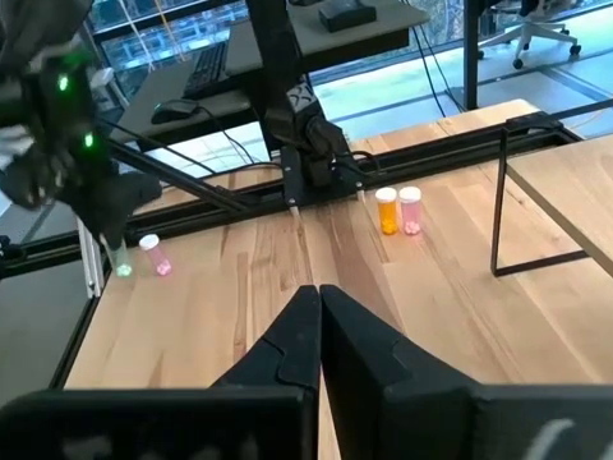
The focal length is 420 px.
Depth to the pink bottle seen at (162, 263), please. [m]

0.598m or so.

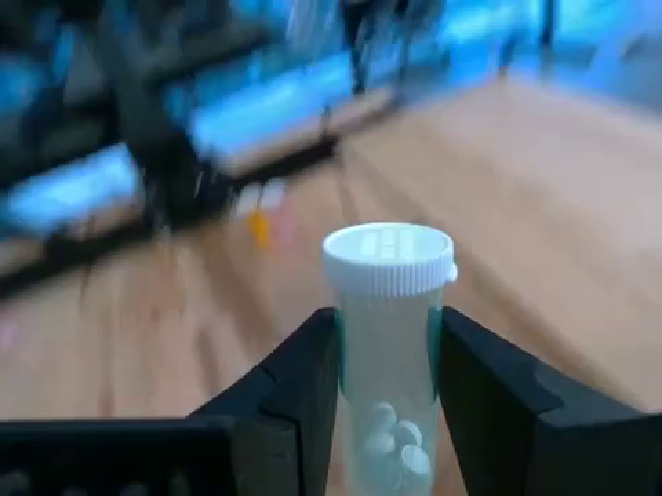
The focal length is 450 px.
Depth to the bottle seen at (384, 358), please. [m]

0.096m or so.

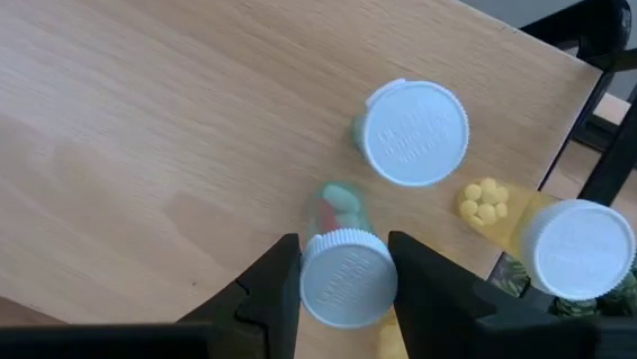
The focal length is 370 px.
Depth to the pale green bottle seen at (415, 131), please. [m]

0.088m or so.

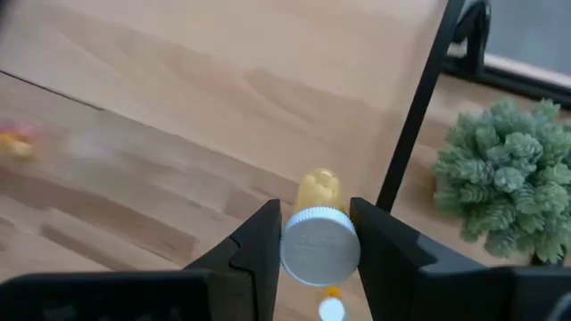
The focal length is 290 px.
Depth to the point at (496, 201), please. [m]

0.247m or so.

